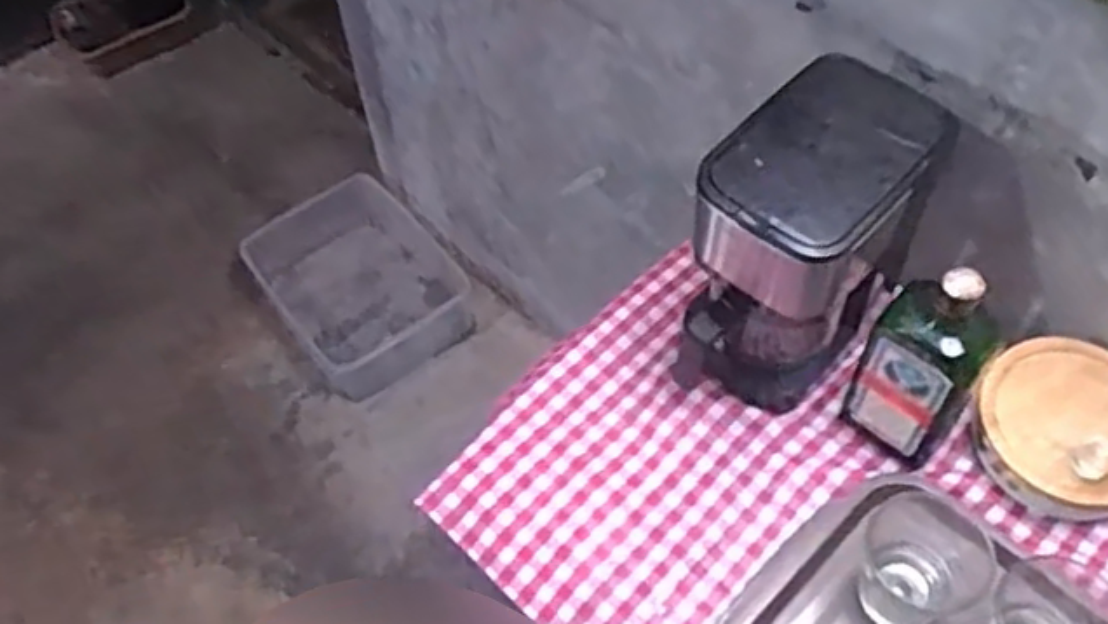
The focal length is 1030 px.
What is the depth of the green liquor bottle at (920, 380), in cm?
85.9
